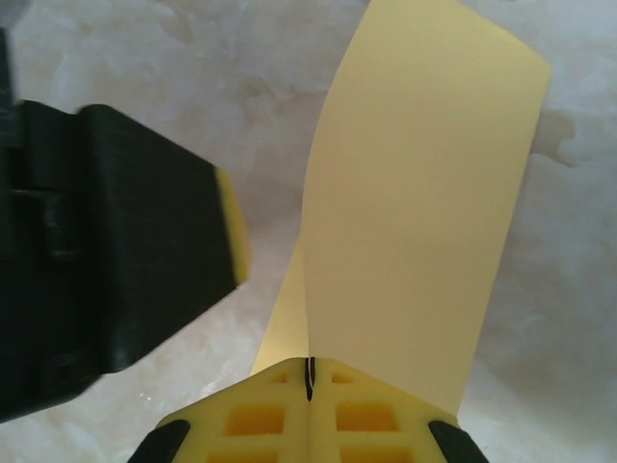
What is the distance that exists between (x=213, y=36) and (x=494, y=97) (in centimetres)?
16.1

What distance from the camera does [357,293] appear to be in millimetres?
184

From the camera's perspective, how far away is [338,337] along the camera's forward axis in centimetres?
18.3

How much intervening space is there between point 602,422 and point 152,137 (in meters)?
0.206

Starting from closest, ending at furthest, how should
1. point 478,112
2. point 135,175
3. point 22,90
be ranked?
point 135,175, point 478,112, point 22,90

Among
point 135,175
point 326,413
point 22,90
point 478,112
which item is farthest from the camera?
point 22,90

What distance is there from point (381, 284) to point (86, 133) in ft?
0.455

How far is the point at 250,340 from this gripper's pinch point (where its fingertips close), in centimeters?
10.2

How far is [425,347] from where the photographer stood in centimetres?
17.5

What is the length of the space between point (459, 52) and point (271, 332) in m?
0.173

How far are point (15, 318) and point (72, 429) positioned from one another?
16.9 cm

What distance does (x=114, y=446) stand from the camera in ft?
0.628

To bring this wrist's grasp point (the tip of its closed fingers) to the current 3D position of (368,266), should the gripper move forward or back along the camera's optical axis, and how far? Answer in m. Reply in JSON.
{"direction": "forward", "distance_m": 0.092}

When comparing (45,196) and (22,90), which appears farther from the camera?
(22,90)

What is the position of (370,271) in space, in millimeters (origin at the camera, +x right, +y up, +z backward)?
(30, -17, -185)

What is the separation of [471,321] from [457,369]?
0.023 m

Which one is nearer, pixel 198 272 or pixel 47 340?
pixel 47 340

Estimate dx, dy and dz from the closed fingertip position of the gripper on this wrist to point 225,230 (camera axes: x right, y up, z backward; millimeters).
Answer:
(-24, 37, -14)

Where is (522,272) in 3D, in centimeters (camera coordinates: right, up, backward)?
(10.0, -1.7, -17.6)

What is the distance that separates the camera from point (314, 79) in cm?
20.8

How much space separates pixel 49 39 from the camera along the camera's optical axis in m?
0.241

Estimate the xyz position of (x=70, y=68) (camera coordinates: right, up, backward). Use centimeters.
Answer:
(-14.9, 10.4, -23.4)

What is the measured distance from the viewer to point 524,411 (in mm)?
166

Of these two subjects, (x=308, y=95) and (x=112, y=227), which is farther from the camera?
(x=308, y=95)

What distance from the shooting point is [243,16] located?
0.222 metres

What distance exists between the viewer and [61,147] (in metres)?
0.080

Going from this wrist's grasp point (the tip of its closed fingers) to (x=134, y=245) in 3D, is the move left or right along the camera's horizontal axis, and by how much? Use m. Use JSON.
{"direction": "left", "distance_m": 0.038}
